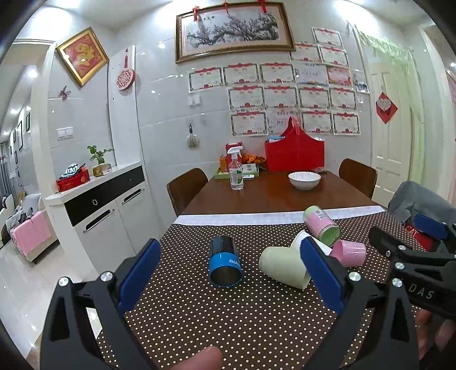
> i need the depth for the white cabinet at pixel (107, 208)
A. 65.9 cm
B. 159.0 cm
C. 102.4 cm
C
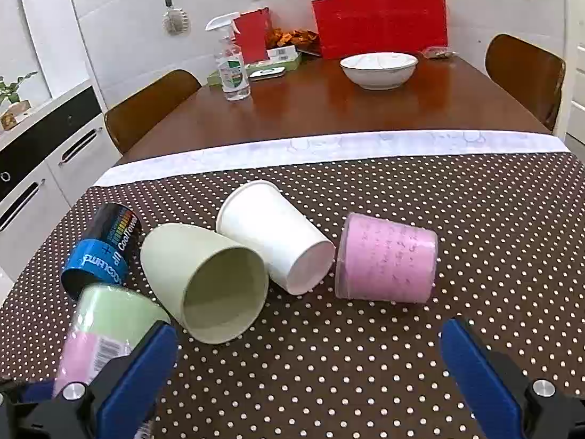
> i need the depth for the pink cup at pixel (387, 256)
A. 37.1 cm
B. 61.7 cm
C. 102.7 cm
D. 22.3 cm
D
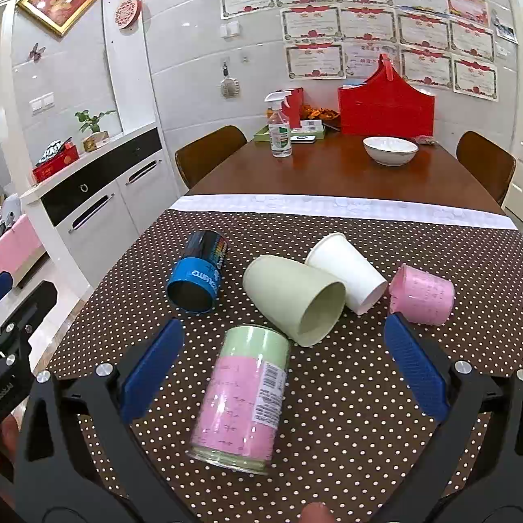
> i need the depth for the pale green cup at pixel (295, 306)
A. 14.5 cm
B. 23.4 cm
B
